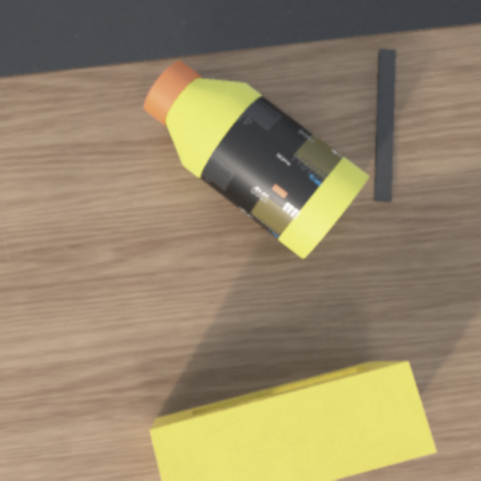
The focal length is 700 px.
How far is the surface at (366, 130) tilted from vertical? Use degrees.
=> 90
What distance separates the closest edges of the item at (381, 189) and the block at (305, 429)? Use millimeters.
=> 83
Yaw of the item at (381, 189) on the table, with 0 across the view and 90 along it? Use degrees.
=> 86
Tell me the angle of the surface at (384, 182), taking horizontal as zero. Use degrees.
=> 0
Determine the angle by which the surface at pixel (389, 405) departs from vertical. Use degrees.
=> 90
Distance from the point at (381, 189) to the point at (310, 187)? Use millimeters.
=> 67
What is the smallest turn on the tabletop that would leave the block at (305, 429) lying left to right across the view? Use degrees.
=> 15
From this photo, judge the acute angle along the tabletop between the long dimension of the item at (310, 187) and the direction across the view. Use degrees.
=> 38
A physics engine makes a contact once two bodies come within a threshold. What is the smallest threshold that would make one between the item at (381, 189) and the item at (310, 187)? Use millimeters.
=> 15
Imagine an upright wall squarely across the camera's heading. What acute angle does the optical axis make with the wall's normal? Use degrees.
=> 79
